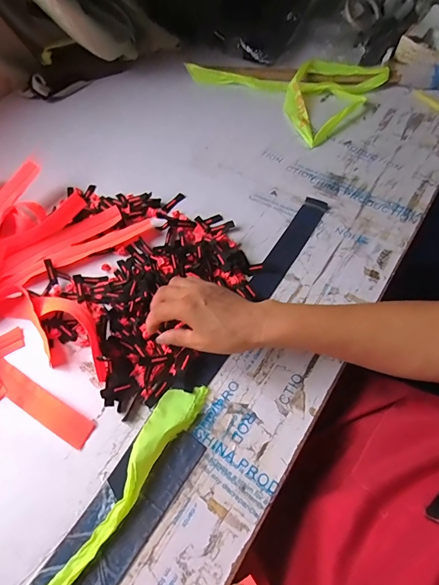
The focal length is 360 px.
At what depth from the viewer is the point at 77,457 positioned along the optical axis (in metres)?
0.425

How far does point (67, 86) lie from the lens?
2.613 ft

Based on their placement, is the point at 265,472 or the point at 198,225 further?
the point at 198,225

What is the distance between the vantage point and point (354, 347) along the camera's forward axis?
36.9 centimetres

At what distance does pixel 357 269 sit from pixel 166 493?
38.0 centimetres

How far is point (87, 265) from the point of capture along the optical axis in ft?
1.827

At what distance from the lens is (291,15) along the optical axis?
777mm

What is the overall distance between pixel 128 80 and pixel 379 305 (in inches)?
28.70

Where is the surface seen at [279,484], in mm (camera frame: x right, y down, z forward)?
(65, 209, 394)

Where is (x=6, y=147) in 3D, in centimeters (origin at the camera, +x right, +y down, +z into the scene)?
(-41.8, -28.4, 71.0)

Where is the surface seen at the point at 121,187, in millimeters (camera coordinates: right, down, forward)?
(-177, -189, 655)

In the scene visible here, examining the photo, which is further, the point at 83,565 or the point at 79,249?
the point at 79,249

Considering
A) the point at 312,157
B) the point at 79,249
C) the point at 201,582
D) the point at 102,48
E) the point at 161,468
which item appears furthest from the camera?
the point at 102,48

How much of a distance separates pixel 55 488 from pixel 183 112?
0.676 m

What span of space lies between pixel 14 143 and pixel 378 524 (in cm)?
84.9

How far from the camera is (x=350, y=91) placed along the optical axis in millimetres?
705

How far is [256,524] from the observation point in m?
0.379

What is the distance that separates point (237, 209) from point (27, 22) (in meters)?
0.612

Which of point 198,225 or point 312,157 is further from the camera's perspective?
point 312,157

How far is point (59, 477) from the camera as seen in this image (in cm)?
41.5

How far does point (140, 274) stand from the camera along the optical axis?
1.693ft

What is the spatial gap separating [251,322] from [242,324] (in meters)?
0.010

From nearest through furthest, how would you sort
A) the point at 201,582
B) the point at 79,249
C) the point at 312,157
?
the point at 201,582 < the point at 79,249 < the point at 312,157
